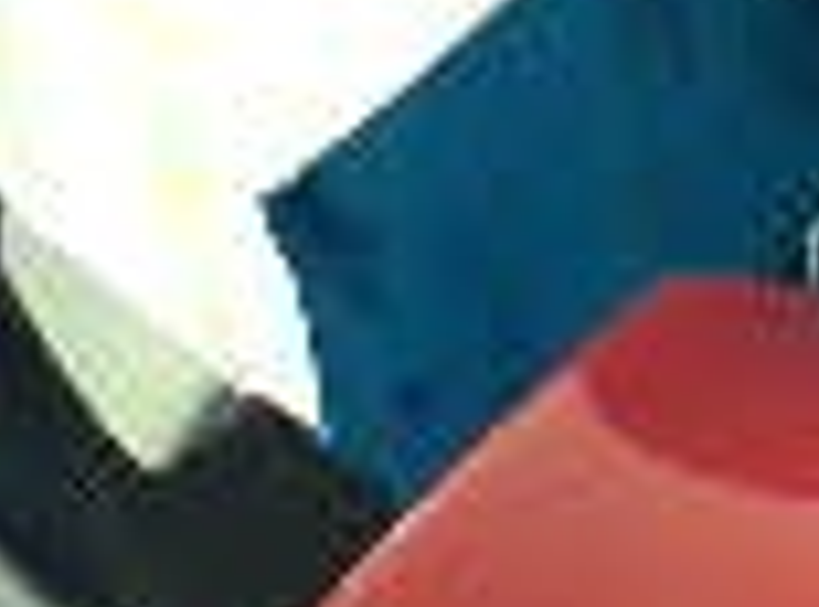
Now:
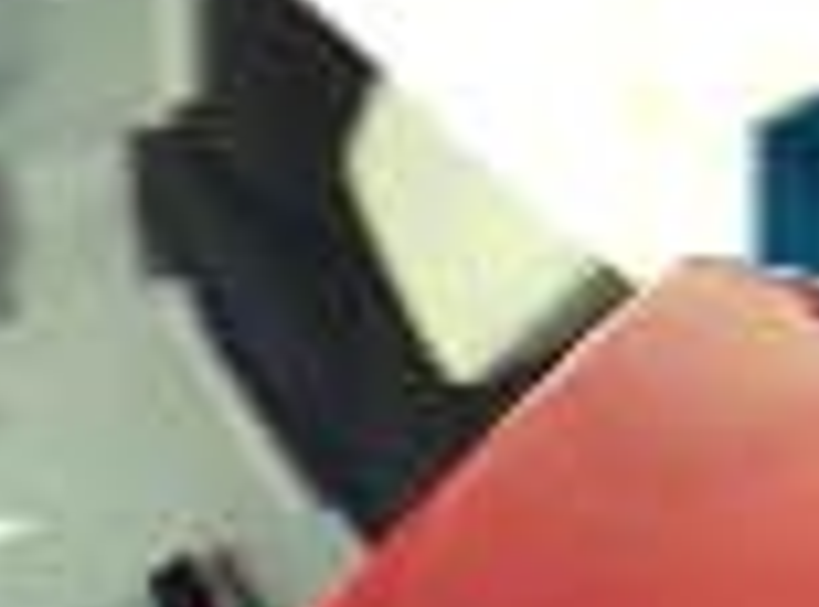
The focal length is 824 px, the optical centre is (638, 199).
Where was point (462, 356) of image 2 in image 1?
[145, 446]
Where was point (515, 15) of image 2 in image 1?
[62, 99]
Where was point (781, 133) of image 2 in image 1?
[282, 203]
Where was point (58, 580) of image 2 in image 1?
out of view
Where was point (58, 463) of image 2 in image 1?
out of view
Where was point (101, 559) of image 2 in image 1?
out of view
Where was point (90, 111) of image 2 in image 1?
out of view
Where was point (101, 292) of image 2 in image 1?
out of view
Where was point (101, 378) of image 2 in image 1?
out of view
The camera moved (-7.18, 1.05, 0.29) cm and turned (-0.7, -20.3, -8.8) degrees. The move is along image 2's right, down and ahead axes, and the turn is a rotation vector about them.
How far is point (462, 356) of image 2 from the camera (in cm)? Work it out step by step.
Match in image 1: (145, 446)
Lens distortion: too large to triangulate
Depth ≈ 120.7 cm
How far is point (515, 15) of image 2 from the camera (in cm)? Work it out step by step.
Match in image 1: (62, 99)
Lens distortion: too large to triangulate
Depth ≈ 43.8 cm
